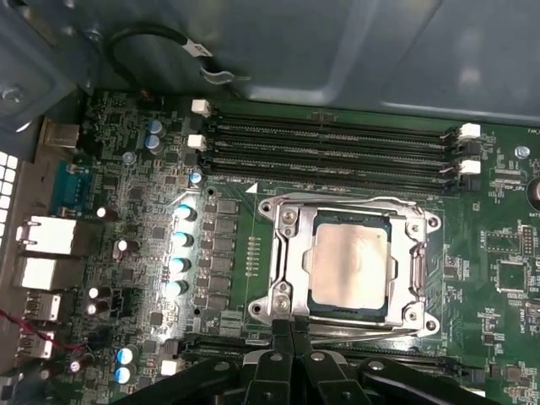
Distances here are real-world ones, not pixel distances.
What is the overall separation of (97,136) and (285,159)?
0.363ft

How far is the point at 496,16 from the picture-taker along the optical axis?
0.393 feet

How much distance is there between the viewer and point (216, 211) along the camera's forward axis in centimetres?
18.7

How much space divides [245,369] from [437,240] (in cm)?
13.4

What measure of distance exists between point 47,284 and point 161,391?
102 mm

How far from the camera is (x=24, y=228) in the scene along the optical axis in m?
0.157

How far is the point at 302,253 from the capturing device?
179mm

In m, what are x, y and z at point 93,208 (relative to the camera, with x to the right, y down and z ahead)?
(-0.099, 0.001, 0.188)

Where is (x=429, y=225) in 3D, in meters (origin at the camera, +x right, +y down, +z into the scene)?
(0.091, 0.011, 0.187)

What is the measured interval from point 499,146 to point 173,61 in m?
0.190

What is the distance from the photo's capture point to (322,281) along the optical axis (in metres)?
0.176

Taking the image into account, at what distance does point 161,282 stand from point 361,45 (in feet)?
0.502

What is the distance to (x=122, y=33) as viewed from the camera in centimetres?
14.2

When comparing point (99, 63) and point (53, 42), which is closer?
point (53, 42)

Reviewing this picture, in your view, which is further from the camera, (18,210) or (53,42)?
(18,210)

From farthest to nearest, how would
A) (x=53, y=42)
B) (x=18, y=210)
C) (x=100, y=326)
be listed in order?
(x=100, y=326), (x=18, y=210), (x=53, y=42)

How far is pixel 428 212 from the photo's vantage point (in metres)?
0.187

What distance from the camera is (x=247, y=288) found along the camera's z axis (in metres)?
0.182

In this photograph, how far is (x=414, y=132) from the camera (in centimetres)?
19.3

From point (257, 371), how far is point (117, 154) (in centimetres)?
14.8

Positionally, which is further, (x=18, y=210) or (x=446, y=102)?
(x=446, y=102)

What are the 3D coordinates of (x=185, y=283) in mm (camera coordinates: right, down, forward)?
(-45, 42, 182)

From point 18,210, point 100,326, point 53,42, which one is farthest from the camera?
point 100,326
